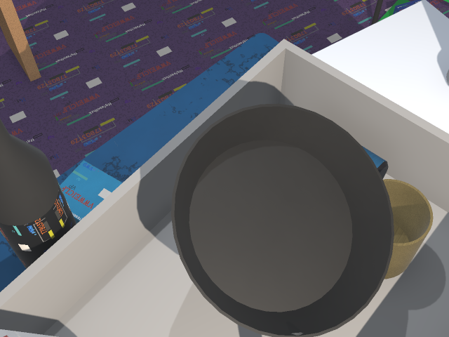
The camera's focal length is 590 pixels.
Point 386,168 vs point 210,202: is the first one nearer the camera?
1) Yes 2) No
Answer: 2) No
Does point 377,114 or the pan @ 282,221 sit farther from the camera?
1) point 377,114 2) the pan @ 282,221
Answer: 1) point 377,114
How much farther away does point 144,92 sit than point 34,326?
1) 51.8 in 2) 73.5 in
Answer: 1) 51.8 in
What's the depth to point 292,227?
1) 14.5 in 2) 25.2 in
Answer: 2) 25.2 in
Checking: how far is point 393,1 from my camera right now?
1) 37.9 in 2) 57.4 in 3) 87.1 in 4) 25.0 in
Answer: 3) 87.1 in
